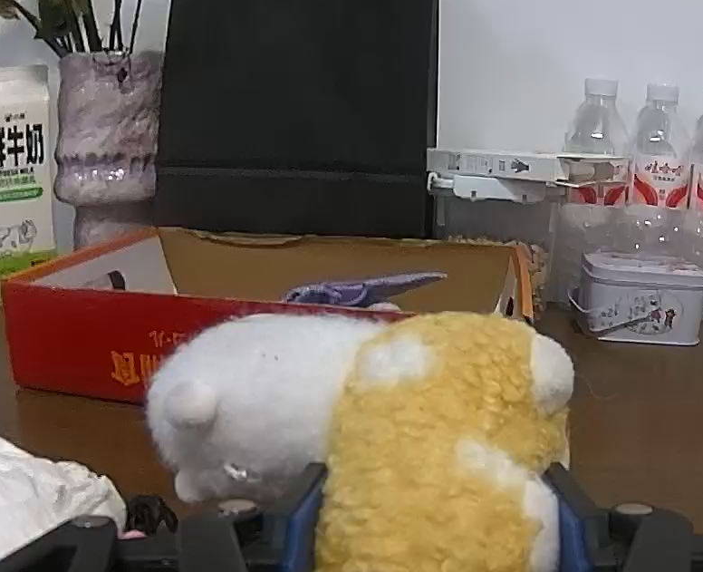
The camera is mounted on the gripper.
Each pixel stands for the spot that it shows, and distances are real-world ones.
A straight line from pixel (311, 281) to pixel (416, 167) would be 13.1 cm long.
Between pixel (311, 281) and pixel (293, 419), the nearer to the camera turns out to be pixel (293, 419).
Comparing how far pixel (416, 167) and pixel (494, 506) are from the camera, the farther is pixel (416, 167).
Along the camera's viewing axis, pixel (637, 42) is 59.0 cm out.
The estimated depth of pixel (370, 225) from the camera is 56.7 cm.
As the crow flies, pixel (629, 200) to pixel (370, 225) is 23.9 cm.
